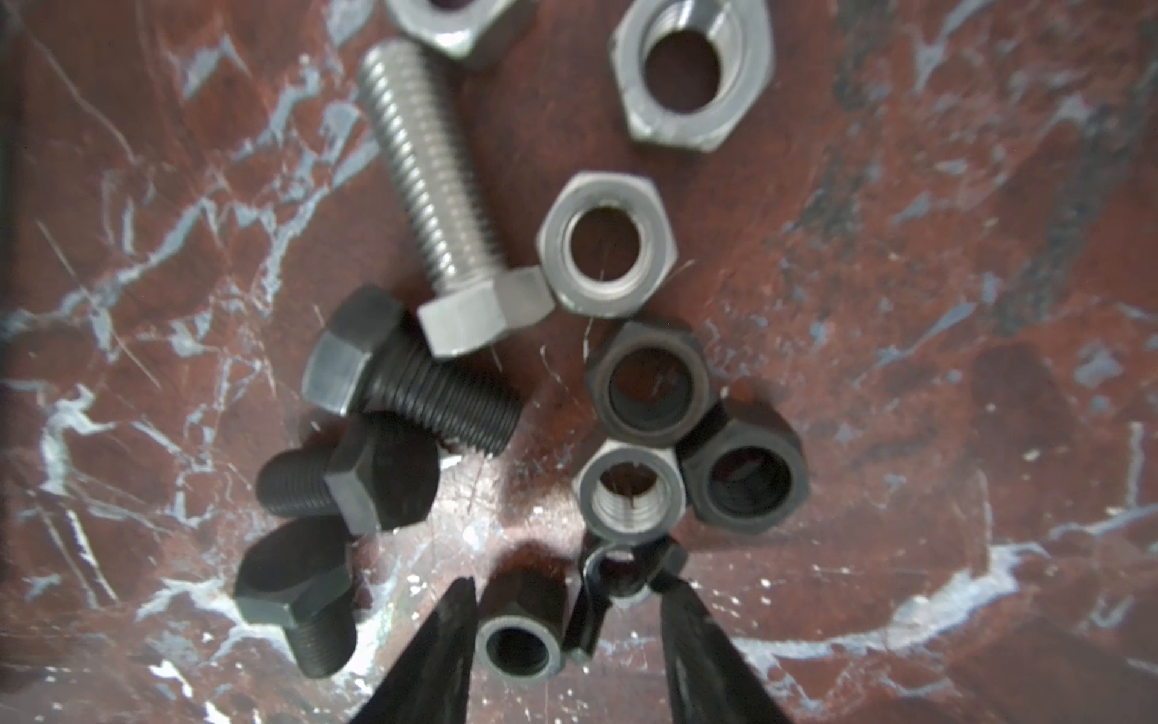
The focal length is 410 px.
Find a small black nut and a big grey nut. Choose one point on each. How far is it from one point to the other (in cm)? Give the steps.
Small black nut: pixel (641, 418), depth ≈ 8.5 cm
Big grey nut: pixel (737, 496), depth ≈ 9.1 cm
Gap across the image ≈ 2.8 cm
Depth gap = 9.1 − 8.5 = 0.6 cm
Total distance = √(gap across the image² + depth gap²) = √(2.8² + 0.6²) = 2.9 cm
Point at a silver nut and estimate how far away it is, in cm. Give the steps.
Location: (733, 23)
Edges: (616, 76), (772, 76)
Size in the image = 772 − 616 = 156 px
Actual size ≈ 2.5 cm
Depth = focal length × actual size ÷ size in the image = 410 × 2.5 ÷ 156 = 6.6 cm
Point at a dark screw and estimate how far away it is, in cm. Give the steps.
Location: (371, 368)
Edges: (322, 333), (512, 433)
Size in the image = √((512 − 322)² + (433 − 333)²) = 215 px
Actual size ≈ 4.0 cm
Depth = focal length × actual size ÷ size in the image = 410 × 4.0 ÷ 215 = 7.6 cm
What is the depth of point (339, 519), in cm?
11.2
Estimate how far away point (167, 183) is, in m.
0.092
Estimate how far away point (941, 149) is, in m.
0.074
